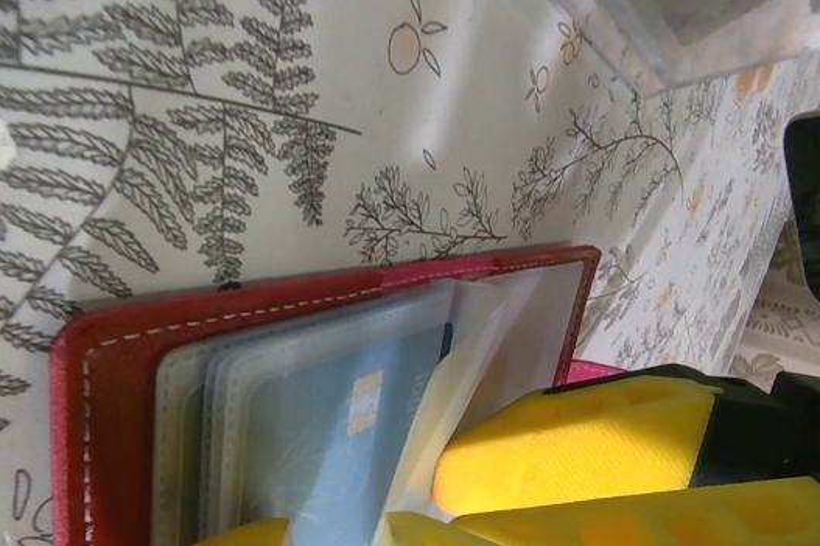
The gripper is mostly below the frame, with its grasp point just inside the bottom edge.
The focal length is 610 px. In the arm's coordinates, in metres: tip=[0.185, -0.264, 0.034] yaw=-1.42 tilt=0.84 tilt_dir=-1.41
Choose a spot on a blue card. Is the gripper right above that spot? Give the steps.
Blue card: at (322, 431)
Going straight down, the gripper lands at: (297, 517)
Error right in the image ~ 0.006 m
Error up in the image ~ 0.013 m
Image right, in the arm's axes = (cos(yaw), sin(yaw)) = (cos(-1.42), sin(-1.42)) = (0.150, -0.989)
Image up, in the arm's axes = (-sin(yaw), cos(yaw)) = (0.989, 0.150)
Move = error right * image right + error up * image up = 0.006 * (0.150, -0.989) + 0.013 * (0.989, 0.150) = (0.014, -0.004) m
Goal = tip + move = (0.185, -0.264) + (0.014, -0.004) = (0.199, -0.268) m
Length of the move = sqrt(0.014**2 + (-0.004)**2) = 0.015 m
Lined up (within 0.02 m)? 0.015 < 0.02, so yes
